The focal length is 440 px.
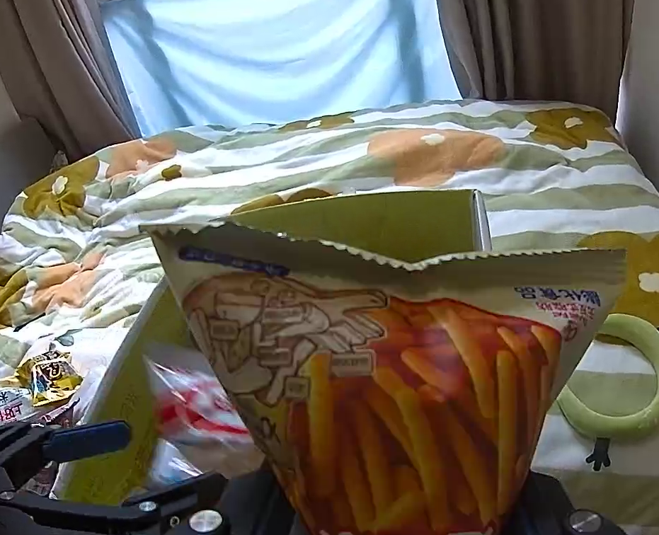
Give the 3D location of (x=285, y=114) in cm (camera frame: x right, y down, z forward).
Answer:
(-17.7, -57.9, 157.3)

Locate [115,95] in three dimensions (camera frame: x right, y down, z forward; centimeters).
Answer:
(-85.3, -69.2, 146.9)

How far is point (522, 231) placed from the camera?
2.330 feet

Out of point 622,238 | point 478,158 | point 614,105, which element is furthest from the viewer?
point 614,105

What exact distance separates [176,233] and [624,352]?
23.32 inches

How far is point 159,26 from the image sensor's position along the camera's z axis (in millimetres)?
1391

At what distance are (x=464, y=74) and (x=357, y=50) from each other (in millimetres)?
389

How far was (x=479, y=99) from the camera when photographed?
3.839ft

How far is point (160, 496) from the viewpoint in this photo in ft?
0.448

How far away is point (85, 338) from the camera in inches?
21.57

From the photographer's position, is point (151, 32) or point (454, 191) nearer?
point (454, 191)

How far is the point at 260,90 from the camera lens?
153.2 cm

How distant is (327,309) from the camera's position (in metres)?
0.083

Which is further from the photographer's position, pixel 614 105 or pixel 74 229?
pixel 74 229

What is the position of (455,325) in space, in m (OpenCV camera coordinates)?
(0.024, 0.011, 0.078)

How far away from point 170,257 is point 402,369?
5.2 centimetres

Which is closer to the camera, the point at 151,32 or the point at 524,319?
the point at 524,319

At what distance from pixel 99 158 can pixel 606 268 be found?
1555mm

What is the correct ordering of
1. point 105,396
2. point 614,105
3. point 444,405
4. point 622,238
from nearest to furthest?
point 444,405
point 105,396
point 622,238
point 614,105

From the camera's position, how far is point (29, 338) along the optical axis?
2.968 ft

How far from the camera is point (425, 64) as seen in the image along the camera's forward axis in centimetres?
137.0

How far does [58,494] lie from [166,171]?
1.121 meters

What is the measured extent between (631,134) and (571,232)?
2.206ft
